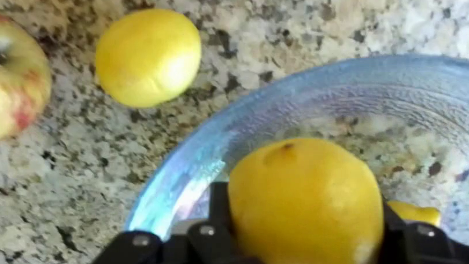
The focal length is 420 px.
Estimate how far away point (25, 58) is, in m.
0.265
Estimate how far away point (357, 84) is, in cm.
23.2
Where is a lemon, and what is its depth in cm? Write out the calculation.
Position in the image: (148, 50)
Edge pixels: (95, 58), (200, 58)
Apparent span = 200 - 95 = 105 px
Real span ~ 6.4 cm
Depth = focal length * real span / apparent span = 420 * 6.4 / 105 = 25.6 cm
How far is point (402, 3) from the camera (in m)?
0.276
